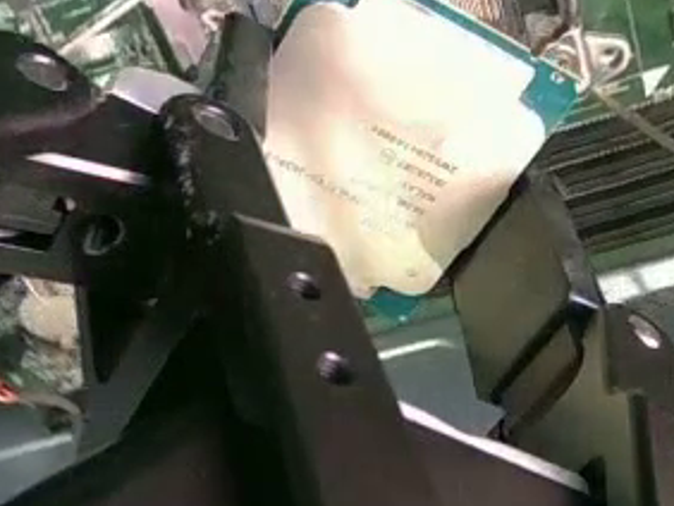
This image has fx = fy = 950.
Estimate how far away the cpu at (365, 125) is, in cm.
14.9
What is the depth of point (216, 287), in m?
0.09
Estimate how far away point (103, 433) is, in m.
0.10
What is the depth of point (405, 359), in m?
0.26
